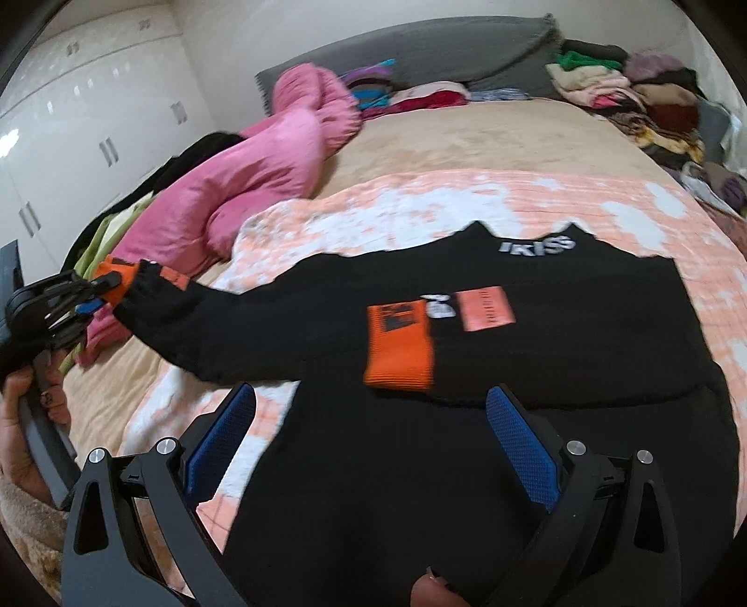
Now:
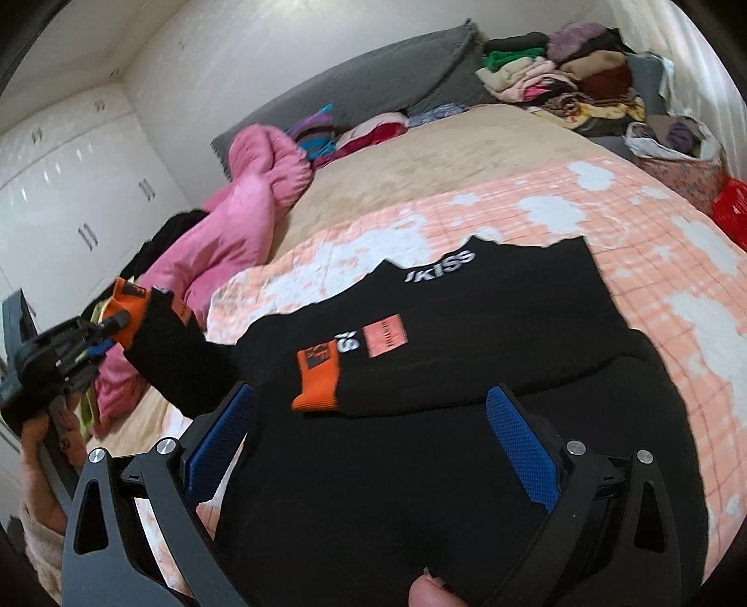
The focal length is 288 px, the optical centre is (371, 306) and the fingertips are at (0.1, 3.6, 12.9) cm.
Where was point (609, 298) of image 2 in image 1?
[699, 326]
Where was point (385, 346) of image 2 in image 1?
[485, 321]
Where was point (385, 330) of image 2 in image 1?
[486, 302]
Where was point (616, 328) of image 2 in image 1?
[701, 357]
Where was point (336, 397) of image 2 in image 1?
[431, 376]
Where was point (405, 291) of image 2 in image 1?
[500, 261]
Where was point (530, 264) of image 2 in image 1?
[631, 270]
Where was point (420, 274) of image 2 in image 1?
[517, 248]
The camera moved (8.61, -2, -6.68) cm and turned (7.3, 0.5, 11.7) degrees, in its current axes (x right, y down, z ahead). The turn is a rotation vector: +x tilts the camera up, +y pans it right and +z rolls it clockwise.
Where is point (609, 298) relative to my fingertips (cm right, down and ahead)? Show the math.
Same point in image 1: (699, 326)
Lens distortion: too large to triangulate
Depth ≈ 20.3 cm
Right of the camera ≈ 22.7 cm
Down from the camera ≈ -0.8 cm
From the fingertips = (right, down, depth) − fingertips = (22.7, -0.8, 20.3) − (0.1, 3.6, 12.9) = (22.6, -4.4, 7.4) cm
Between the fingers? no
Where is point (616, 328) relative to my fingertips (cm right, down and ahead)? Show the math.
Same point in image 1: (701, 357)
Lens distortion: too large to triangulate
Depth ≈ 18.1 cm
Right of the camera ≈ 21.3 cm
Down from the camera ≈ 1.9 cm
From the fingertips = (right, down, depth) − fingertips = (21.3, 1.9, 18.1) − (0.1, 3.6, 12.9) = (21.2, -1.7, 5.2) cm
Between the fingers? no
